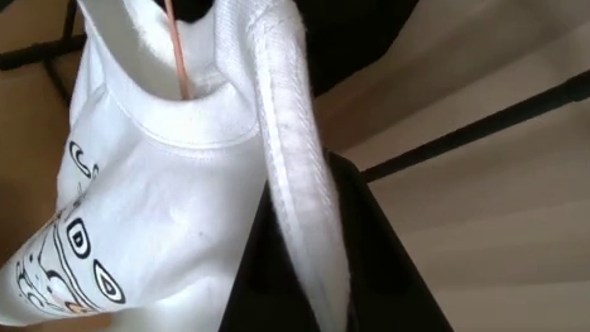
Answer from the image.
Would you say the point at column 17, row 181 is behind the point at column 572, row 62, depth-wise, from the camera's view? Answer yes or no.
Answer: Yes
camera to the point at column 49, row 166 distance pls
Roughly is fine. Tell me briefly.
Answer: The point at column 49, row 166 lies at roughly 112 cm from the camera.
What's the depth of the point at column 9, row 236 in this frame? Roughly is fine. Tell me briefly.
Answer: Measured from the camera, the point at column 9, row 236 is 102 cm away.
